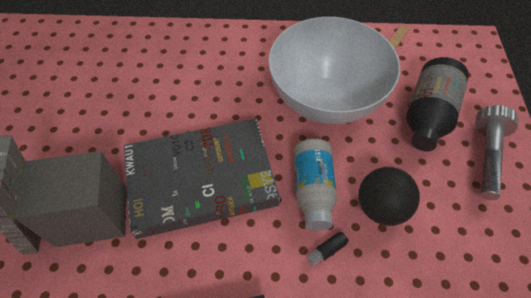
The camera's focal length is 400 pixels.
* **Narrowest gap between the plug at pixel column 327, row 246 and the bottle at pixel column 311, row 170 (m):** 0.009
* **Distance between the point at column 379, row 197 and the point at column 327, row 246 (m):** 0.079
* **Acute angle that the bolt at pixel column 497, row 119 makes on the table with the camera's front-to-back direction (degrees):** 21
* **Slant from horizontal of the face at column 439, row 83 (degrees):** 14
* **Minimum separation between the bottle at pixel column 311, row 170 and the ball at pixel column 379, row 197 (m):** 0.024
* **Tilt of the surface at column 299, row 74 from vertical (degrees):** 45
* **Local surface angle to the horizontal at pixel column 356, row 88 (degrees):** 42
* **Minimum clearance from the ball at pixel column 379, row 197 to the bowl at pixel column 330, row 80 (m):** 0.067
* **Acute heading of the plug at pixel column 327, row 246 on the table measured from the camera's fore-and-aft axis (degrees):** 56
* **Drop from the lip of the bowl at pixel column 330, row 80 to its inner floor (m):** 0.074
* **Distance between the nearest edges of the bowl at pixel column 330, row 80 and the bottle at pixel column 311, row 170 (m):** 0.024
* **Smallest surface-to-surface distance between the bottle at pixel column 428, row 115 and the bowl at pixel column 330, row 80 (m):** 0.034
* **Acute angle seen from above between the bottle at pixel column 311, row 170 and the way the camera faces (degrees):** 0
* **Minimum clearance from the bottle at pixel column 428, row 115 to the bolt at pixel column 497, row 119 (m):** 0.024
